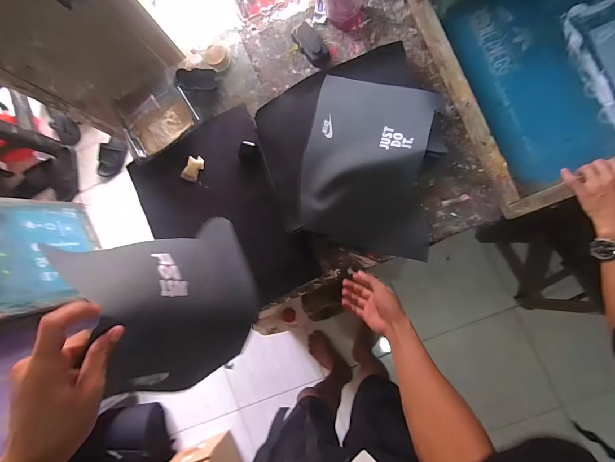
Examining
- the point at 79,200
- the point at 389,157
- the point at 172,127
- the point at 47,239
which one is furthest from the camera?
the point at 79,200

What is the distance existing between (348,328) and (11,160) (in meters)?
1.64

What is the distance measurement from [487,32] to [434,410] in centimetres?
76.2

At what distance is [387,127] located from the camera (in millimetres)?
704

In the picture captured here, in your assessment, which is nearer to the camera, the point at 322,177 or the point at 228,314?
the point at 228,314

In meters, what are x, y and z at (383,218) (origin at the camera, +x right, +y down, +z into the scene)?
(0.170, -0.028, 0.721)

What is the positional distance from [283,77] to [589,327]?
1.26 m

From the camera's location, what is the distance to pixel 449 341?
1.16 m

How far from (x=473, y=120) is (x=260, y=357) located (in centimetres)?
111.3

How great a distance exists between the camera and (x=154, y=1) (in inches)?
58.22

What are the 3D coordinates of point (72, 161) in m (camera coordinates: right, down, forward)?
(-1.083, -0.319, 1.497)

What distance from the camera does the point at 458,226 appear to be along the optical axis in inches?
27.96

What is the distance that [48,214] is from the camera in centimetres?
124.7

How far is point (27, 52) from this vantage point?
0.69 meters

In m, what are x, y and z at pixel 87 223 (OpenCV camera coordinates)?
(-0.960, -0.031, 1.418)

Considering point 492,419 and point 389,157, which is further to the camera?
point 492,419

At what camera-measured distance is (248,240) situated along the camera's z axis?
0.78 metres

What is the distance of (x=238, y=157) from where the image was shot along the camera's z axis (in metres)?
0.78

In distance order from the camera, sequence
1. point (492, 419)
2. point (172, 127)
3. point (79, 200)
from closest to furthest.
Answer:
point (172, 127) < point (492, 419) < point (79, 200)

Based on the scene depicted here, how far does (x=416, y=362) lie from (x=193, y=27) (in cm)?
181.6

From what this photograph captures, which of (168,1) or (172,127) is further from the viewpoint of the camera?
(168,1)

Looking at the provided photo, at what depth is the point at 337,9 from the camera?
2.364ft

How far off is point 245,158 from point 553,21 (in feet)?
2.40
